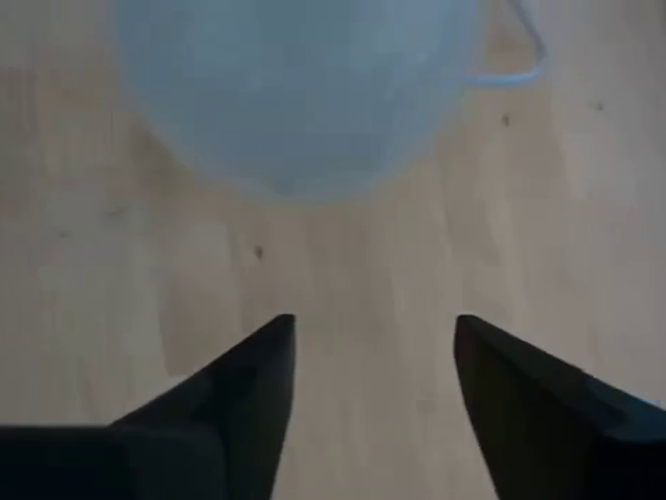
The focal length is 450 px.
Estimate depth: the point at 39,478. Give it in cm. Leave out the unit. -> 3.6
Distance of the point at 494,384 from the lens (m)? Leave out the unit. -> 0.083
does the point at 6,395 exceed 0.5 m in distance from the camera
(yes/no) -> no
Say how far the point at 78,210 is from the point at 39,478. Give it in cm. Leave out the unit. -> 23.7
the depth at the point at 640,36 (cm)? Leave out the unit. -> 32.0
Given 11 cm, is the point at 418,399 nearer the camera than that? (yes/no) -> no
